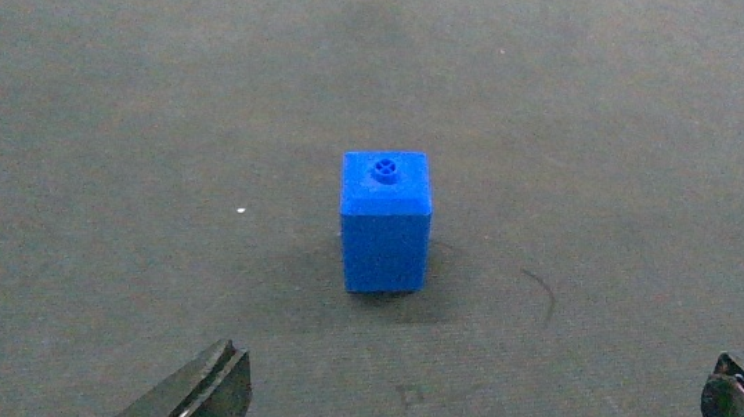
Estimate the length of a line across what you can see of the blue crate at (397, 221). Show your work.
True span ~ 4.3 cm
Edge pixels: (342, 221), (430, 221)
Apparent span = 430 - 342 = 88 px
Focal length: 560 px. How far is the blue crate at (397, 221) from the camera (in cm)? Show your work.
Distance from the camera = focal length * true span / apparent span = 560 * 4.3 / 88 = 27.4 cm
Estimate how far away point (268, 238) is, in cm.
34.0
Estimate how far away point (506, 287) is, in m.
0.328
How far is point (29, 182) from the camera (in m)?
0.360
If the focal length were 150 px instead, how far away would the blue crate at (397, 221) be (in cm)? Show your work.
Distance from the camera = focal length * true span / apparent span = 150 * 4.3 / 88 = 7.3 cm
